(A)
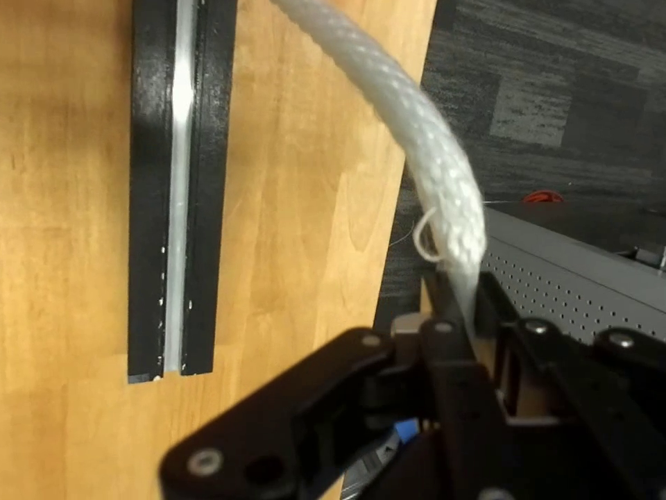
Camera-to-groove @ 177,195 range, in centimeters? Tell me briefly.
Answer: 39.7 centimetres.
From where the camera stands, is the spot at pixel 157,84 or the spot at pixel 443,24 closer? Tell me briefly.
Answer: The spot at pixel 157,84 is closest.
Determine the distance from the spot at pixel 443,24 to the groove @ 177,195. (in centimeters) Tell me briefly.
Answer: Roughly 115.3 centimetres in a straight line.
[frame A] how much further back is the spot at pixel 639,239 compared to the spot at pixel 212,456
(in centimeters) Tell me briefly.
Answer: Roughly 87.4 centimetres.
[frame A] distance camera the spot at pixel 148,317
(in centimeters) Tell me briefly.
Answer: Close to 41.0 centimetres.
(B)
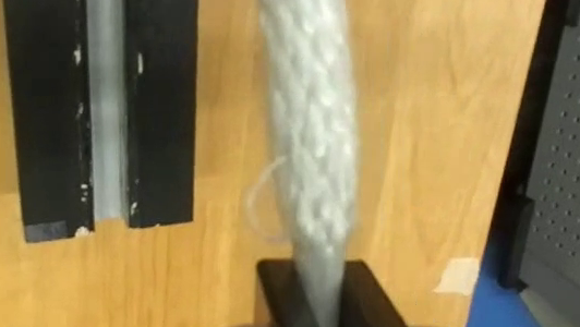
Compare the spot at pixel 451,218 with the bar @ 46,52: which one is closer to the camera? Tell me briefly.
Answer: I'd say the bar @ 46,52.
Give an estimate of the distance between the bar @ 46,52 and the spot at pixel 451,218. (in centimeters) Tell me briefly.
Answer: About 25.5 centimetres, straight-line.
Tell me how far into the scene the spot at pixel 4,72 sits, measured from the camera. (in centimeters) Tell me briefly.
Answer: 32.5 centimetres, roughly.
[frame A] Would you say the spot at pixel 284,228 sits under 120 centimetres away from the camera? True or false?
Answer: true
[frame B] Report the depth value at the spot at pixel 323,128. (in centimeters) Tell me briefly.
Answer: It's roughly 15.4 centimetres from the lens.
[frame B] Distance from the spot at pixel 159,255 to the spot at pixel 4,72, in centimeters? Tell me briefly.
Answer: That's roughly 11.7 centimetres.
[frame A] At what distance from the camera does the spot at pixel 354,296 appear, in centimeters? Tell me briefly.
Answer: Somewhere near 55.9 centimetres.
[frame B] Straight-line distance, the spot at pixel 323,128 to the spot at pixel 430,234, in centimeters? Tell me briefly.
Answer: I'd say 30.3 centimetres.
